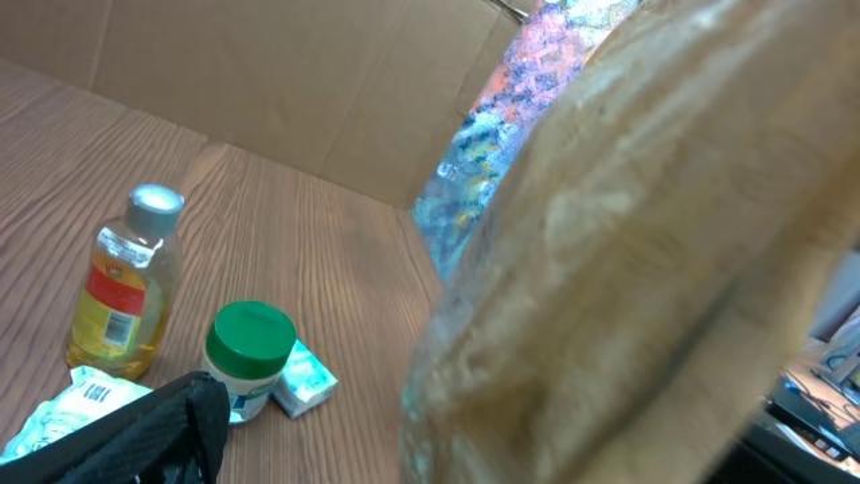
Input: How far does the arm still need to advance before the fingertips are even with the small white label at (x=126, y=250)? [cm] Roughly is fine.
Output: Around 19 cm
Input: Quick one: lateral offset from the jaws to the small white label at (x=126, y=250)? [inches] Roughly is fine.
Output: Left: 8 in
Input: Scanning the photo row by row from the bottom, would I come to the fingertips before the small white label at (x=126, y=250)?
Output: Yes
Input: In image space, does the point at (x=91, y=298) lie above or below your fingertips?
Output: Above
